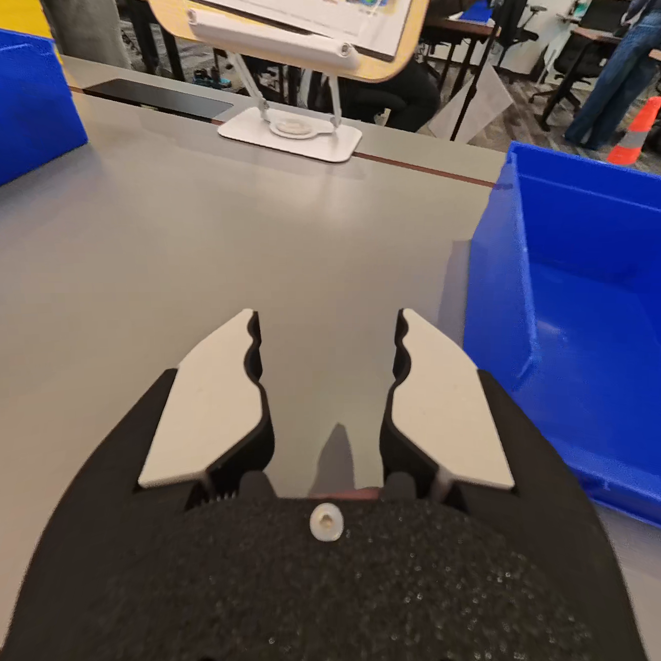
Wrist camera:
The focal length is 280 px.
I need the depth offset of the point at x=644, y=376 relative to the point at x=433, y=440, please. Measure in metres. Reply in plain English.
Looks like 0.176 m.
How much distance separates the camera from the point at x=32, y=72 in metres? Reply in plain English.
The camera is 0.308 m from the point at x=32, y=72.
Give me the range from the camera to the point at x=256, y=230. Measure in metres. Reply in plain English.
That's 0.316 m.
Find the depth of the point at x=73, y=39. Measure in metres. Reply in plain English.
Looks like 0.875 m.
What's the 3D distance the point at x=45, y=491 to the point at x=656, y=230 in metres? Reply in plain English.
~0.541 m
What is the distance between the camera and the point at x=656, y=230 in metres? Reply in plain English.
About 0.283 m.
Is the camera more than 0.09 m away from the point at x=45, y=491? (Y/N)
Y
